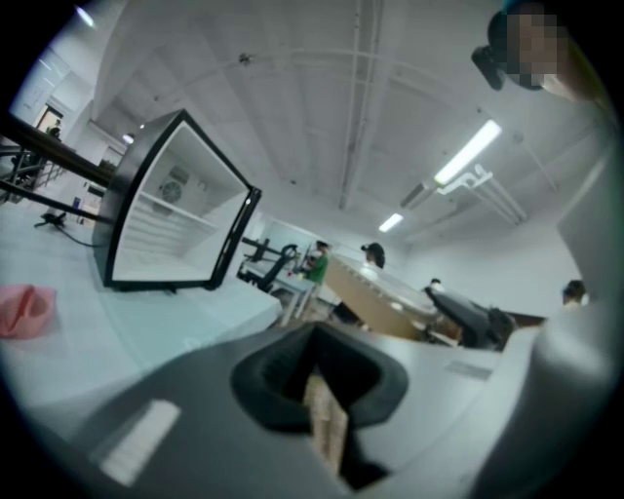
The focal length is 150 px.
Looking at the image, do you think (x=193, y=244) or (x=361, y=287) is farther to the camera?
(x=193, y=244)

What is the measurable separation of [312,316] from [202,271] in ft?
8.254

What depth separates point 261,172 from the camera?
420.5 cm

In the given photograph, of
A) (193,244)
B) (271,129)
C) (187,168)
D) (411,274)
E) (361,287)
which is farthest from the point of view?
(411,274)

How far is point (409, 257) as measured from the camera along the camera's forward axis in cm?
460.3

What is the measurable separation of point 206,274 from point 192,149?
1.482 ft

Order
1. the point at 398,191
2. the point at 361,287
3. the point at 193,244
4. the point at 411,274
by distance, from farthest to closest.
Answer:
1. the point at 411,274
2. the point at 398,191
3. the point at 193,244
4. the point at 361,287

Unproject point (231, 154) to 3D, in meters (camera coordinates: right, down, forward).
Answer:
(-2.404, -2.852, 3.567)

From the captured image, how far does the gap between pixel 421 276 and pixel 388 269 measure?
121.2 cm

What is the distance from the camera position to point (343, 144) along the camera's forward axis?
2.396m

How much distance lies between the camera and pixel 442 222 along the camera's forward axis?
112.84 inches

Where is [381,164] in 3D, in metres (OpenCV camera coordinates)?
(1.366, -1.703, 2.492)

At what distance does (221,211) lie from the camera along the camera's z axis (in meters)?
0.536

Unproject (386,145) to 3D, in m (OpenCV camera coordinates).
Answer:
(1.272, -1.801, 2.043)

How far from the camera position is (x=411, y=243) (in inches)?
184.67

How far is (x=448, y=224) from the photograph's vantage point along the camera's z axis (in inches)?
110.11

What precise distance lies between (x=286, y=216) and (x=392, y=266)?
406.5 centimetres

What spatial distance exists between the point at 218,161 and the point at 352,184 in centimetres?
350.7

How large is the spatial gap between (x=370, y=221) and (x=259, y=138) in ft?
13.762

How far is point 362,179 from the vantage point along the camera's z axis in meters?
3.193

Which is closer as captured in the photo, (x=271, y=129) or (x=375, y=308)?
(x=375, y=308)

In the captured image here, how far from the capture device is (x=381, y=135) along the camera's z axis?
1.910m

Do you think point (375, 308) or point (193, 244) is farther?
point (193, 244)
